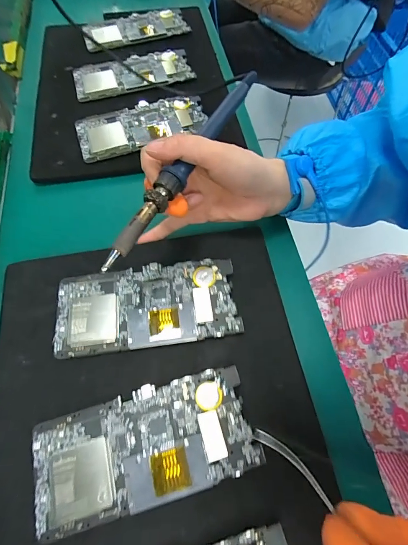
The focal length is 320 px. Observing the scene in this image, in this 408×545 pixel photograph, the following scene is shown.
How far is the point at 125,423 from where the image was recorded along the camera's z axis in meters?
0.237

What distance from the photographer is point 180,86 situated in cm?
40.5

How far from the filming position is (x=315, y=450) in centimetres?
22.9

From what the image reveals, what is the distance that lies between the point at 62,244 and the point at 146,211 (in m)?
0.132

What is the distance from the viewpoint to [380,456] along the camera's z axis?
1.096 ft

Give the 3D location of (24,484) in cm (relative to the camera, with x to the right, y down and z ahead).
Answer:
(-12.3, 14.5, 22.2)

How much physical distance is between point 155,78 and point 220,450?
1.401 feet

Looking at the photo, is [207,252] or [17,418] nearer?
[17,418]

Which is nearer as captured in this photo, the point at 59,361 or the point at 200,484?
the point at 200,484

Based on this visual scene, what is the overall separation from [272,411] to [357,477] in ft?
0.223

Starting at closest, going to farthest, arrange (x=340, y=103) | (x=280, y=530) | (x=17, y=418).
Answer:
(x=280, y=530) → (x=17, y=418) → (x=340, y=103)

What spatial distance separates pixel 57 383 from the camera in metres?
0.253

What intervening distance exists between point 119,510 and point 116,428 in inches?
1.95

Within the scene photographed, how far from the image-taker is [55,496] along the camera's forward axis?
21.5cm

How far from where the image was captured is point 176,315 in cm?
27.2

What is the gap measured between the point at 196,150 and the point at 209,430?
0.207 metres

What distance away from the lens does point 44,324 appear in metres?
0.275

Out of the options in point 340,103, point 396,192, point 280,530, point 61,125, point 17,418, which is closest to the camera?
point 280,530

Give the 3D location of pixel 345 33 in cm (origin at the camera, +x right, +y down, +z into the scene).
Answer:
(33.1, -56.0, 73.0)

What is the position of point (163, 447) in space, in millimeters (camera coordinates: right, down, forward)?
(-28, 124, 227)

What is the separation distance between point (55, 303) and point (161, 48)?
38.7 centimetres

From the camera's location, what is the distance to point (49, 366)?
26.0cm

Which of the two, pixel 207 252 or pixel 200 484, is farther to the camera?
pixel 207 252
